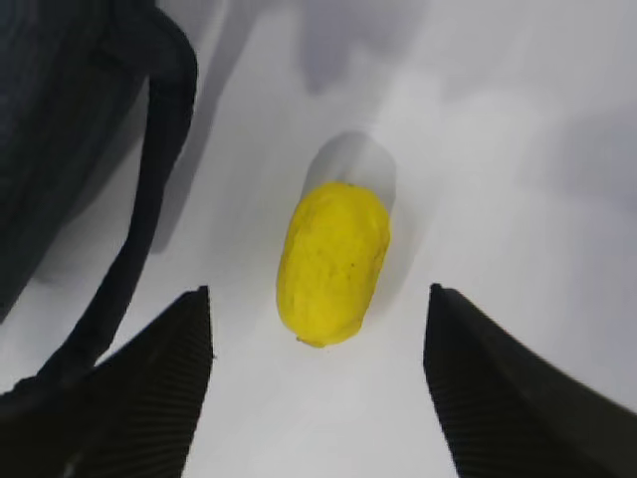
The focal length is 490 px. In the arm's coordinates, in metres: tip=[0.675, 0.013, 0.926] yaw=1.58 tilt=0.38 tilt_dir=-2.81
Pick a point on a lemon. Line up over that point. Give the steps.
Lemon: pixel (336, 241)
Where the gripper would land: (334, 274)
Error right in the picture ≈ 0.001 m
Error up in the picture ≈ 0.013 m
Picture right, in the arm's axes = (cos(yaw), sin(yaw)) = (cos(1.58), sin(1.58)) = (-0.009, 1.000)
Picture up, in the arm's axes = (-sin(yaw), cos(yaw)) = (-1.000, -0.009)
Move = error right * picture right + error up * picture up = 0.001 * (-0.009, 1.000) + 0.013 * (-1.000, -0.009) = (-0.013, 0.001) m
New position = tip + move = (0.675, 0.013) + (-0.013, 0.001) = (0.662, 0.014) m
Length of the move = sqrt((-0.013)^2 + 0.001^2) = 0.013 m
Lined up already (within 0.02 m)? 0.013 < 0.02, so yes
